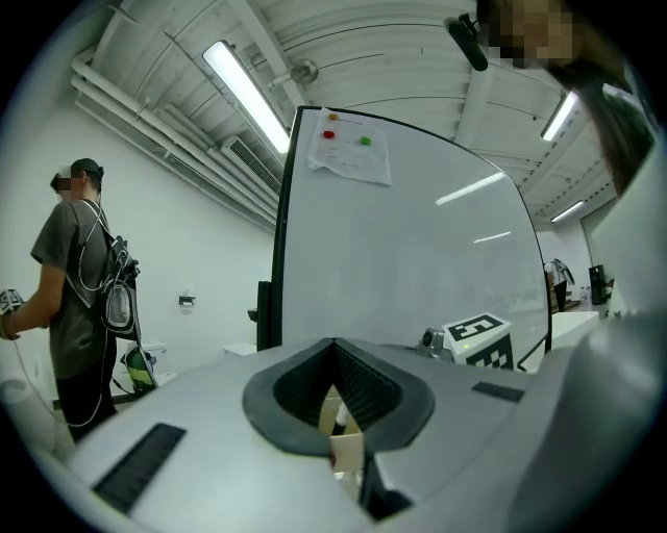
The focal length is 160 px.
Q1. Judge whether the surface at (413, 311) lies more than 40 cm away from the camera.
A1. No.

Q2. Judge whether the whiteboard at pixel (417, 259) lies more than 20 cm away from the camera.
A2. Yes.

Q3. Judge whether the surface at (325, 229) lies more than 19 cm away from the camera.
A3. Yes.

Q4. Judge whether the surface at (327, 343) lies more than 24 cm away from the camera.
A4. No.

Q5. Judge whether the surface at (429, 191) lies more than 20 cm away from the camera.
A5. Yes.

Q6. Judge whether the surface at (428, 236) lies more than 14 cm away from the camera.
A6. Yes.

